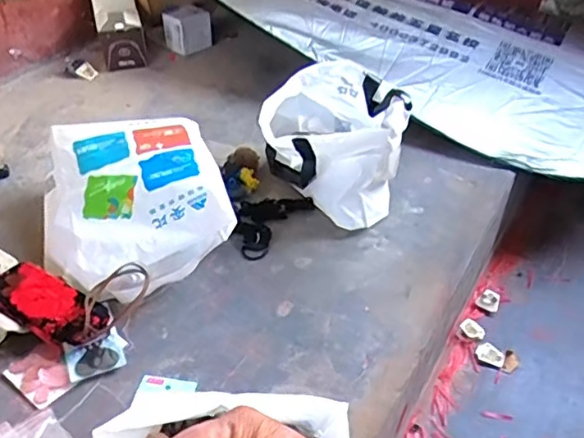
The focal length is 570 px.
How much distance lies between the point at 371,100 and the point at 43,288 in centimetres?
65.4

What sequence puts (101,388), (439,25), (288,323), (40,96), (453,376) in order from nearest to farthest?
(101,388), (288,323), (453,376), (40,96), (439,25)

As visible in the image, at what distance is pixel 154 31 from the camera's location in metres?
1.70

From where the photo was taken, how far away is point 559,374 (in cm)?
102.7

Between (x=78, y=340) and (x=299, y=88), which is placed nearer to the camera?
(x=78, y=340)

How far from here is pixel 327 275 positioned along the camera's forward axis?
95.4cm

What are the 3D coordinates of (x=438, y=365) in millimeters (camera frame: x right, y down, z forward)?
(269, 269, 1042)

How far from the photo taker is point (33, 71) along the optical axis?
1579 millimetres

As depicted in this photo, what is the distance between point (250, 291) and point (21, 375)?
0.34 metres

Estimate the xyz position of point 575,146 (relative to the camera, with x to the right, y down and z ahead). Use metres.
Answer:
(0.616, -0.158, 1.222)

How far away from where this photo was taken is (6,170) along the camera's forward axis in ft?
3.94

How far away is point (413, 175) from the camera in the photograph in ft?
3.90

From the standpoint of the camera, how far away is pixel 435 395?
0.99 m

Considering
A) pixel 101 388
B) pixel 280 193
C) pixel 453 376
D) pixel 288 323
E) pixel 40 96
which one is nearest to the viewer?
pixel 101 388

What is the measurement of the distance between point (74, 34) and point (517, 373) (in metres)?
1.47

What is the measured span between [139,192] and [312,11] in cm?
87.4

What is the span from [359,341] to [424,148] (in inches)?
22.63

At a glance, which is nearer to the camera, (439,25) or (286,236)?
(286,236)

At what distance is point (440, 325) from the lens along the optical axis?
35.72 inches

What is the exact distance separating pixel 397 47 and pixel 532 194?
1.702 feet

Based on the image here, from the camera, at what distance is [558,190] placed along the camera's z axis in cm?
126.0

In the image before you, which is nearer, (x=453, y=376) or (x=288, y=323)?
(x=288, y=323)

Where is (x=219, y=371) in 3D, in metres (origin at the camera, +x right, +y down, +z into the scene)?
(-0.103, 0.216, 0.820)
